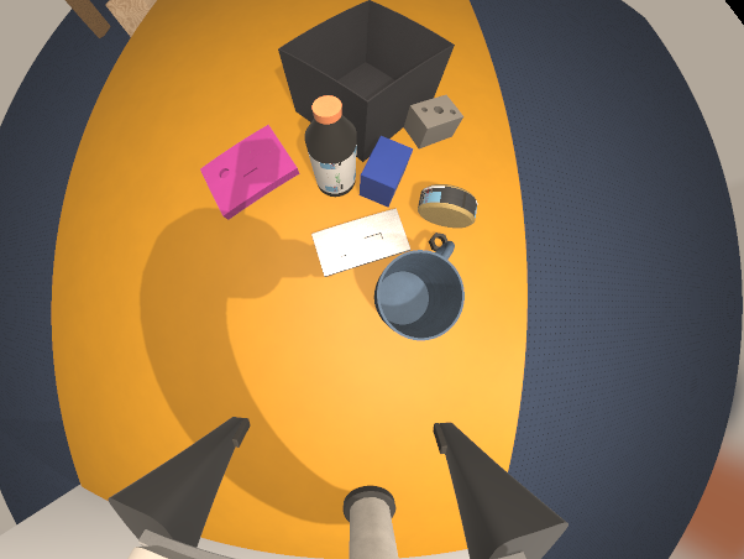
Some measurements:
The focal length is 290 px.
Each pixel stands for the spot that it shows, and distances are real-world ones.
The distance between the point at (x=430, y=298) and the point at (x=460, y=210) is 0.13m.
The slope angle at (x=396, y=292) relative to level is 0 degrees.
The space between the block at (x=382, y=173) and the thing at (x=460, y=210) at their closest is 0.03m.
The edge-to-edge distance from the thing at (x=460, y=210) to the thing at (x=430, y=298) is 0.04m.
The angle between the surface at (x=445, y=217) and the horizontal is 90 degrees.
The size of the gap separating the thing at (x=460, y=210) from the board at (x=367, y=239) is 0.03m.
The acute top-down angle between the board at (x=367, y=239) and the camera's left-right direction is 18 degrees.
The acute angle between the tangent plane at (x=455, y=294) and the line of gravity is 1 degree.
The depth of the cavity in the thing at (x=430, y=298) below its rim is 0.12m.
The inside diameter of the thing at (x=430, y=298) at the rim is 0.09m.
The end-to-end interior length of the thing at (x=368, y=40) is 0.18m.
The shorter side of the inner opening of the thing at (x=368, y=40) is 0.16m.
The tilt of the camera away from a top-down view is 6 degrees.
